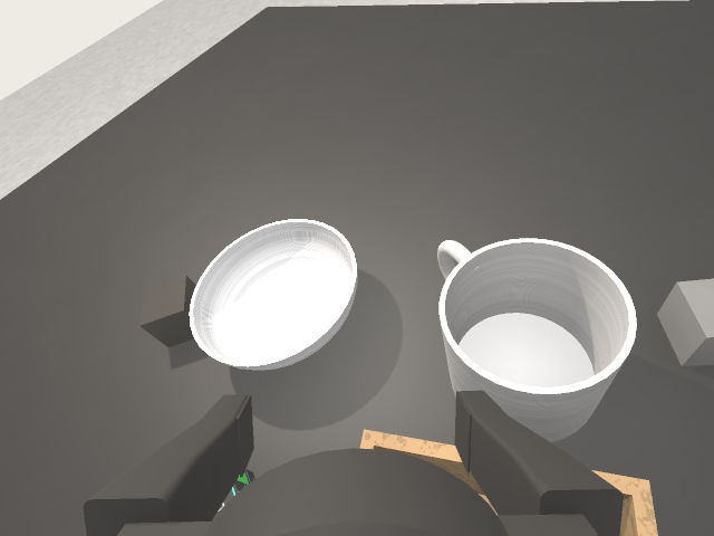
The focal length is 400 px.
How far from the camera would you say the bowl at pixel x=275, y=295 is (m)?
0.345m.

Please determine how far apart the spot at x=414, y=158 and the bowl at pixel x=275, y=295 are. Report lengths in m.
0.204m.

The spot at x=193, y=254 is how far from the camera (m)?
0.412m.

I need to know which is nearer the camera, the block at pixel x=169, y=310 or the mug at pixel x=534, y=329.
The mug.

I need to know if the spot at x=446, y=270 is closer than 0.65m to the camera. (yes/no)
Yes.

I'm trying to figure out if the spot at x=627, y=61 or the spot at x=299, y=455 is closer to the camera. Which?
The spot at x=299, y=455.

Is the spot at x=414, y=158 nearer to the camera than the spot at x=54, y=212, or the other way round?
The spot at x=414, y=158.

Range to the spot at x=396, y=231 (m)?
0.361m.

